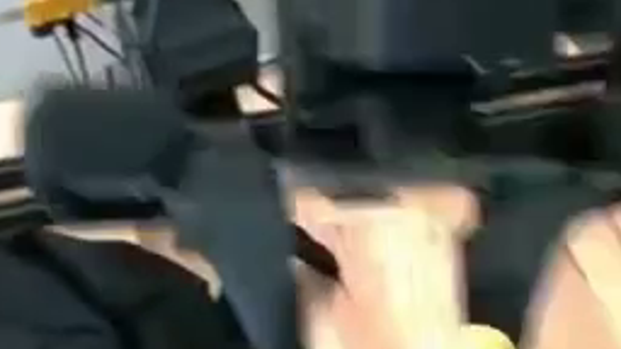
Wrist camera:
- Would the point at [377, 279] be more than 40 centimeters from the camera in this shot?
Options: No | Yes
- Yes
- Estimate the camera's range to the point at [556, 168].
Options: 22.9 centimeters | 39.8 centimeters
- 22.9 centimeters
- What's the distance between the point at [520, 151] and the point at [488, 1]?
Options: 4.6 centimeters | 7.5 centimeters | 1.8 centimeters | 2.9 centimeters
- 7.5 centimeters
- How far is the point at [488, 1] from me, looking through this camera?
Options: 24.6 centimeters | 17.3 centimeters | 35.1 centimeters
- 17.3 centimeters
